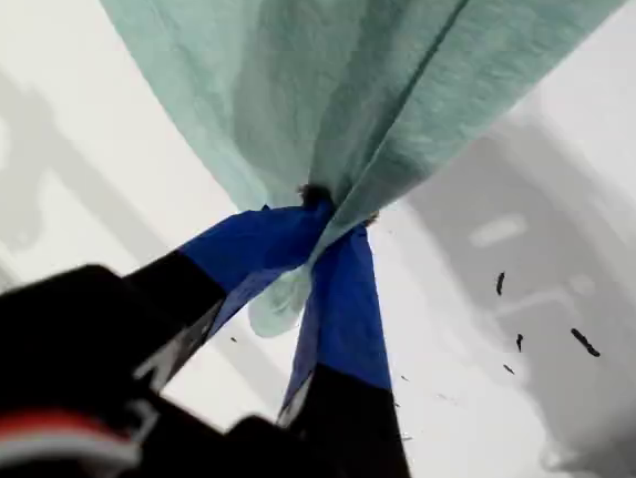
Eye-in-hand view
When you look at this photo, can you tell me which of the two, the spot at <590, 274> or the spot at <43, 186>, is positioned farther away from the camera that took it?
Options: the spot at <590, 274> | the spot at <43, 186>
Answer:
the spot at <43, 186>
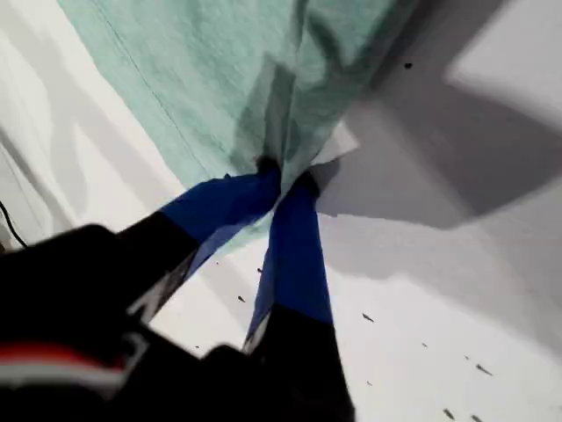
When you look at this photo, can you tell me which of the two, the spot at <354, 355> or the spot at <95, 190>, is positioned farther away from the camera that took it?
Options: the spot at <95, 190> | the spot at <354, 355>
Answer:
the spot at <95, 190>
